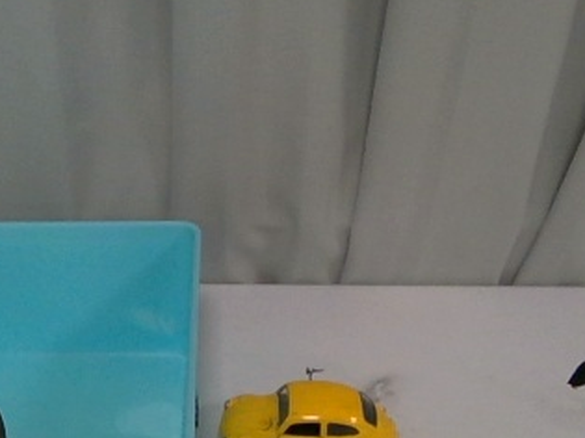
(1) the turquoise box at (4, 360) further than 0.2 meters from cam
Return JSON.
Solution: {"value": true}
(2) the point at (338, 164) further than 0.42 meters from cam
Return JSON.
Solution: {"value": true}
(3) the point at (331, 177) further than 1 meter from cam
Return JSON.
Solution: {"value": false}
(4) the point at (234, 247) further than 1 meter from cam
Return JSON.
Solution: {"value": false}
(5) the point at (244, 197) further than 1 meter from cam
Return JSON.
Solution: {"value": false}
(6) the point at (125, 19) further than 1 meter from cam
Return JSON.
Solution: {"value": false}
